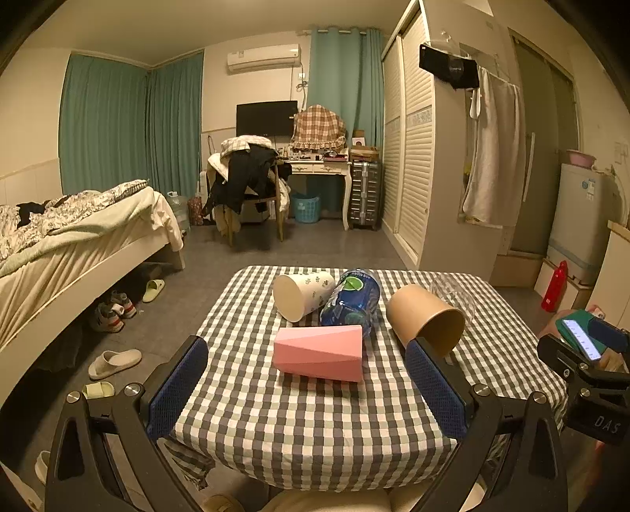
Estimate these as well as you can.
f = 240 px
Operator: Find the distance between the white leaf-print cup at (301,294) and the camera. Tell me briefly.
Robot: Close to 332 millimeters.
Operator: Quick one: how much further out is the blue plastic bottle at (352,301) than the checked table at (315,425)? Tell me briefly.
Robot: My estimate is 99 millimeters.
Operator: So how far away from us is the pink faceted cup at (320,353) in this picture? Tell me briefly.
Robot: About 240 millimeters from the camera.
